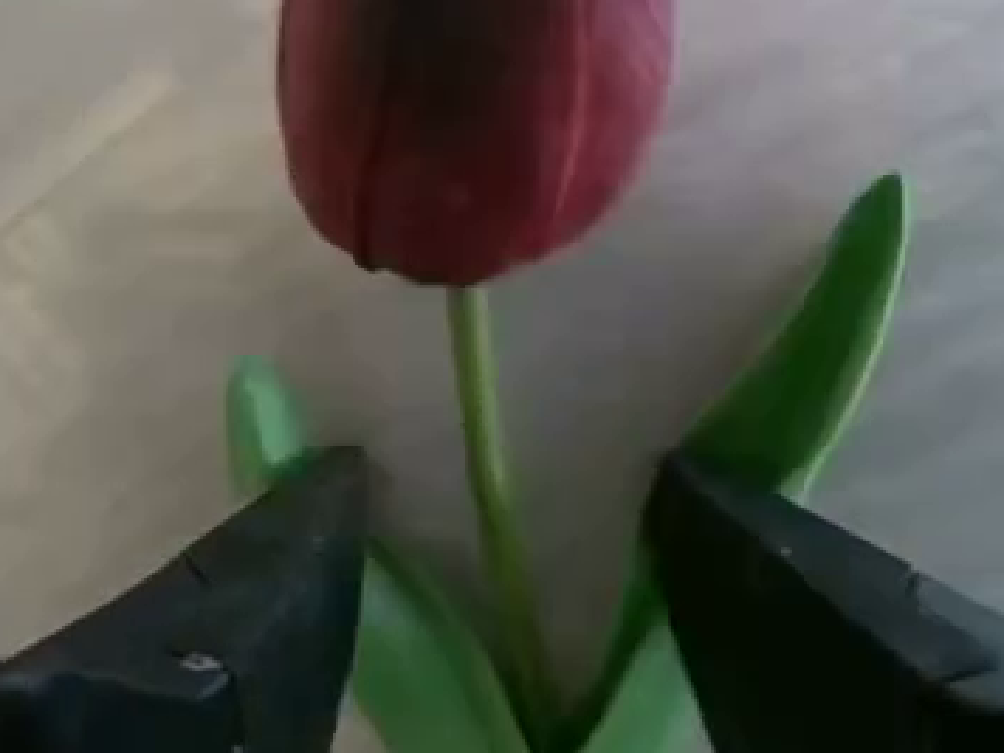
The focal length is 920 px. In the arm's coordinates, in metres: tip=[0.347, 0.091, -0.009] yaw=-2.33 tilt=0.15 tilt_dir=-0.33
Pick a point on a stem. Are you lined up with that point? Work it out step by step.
Stem: at (475, 418)
Where the gripper would land: (491, 490)
Error right in the image ≈ -0.001 m
Error up in the image ≈ 0.010 m
Image right, in the arm's axes = (cos(yaw), sin(yaw)) = (cos(-2.33), sin(-2.33)) = (-0.688, -0.725)
Image up, in the arm's axes = (-sin(yaw), cos(yaw)) = (0.725, -0.688)
Move = error right × image right + error up × image up = -0.001 × (-0.688, -0.725) + 0.010 × (0.725, -0.688) = (0.008, -0.006) m
New position = tip + move = (0.347, 0.091) + (0.008, -0.006) = (0.355, 0.085) m
Length of the move = √(0.008² + (-0.006)²) = 0.010 m
Lined up (within 0.02 m)? 0.010 < 0.02, so yes
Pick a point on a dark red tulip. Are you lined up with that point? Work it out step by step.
Dark red tulip: at (483, 40)
Where the gripper would land: (491, 490)
Error right in the image ≈ -0.001 m
Error up in the image ≈ 0.050 m
Image right, in the arm's axes = (cos(yaw), sin(yaw)) = (cos(-2.33), sin(-2.33)) = (-0.688, -0.725)
Image up, in the arm's axes = (-sin(yaw), cos(yaw)) = (0.725, -0.688)
Move = error right × image right + error up × image up = -0.001 × (-0.688, -0.725) + 0.050 × (0.725, -0.688) = (0.037, -0.034) m
New position = tip + move = (0.347, 0.091) + (0.037, -0.034) = (0.384, 0.057) m
Length of the move = √(0.037² + (-0.034)²) = 0.050 m
Lined up (within 0.02 m)? 0.050 ≥ 0.02, so no
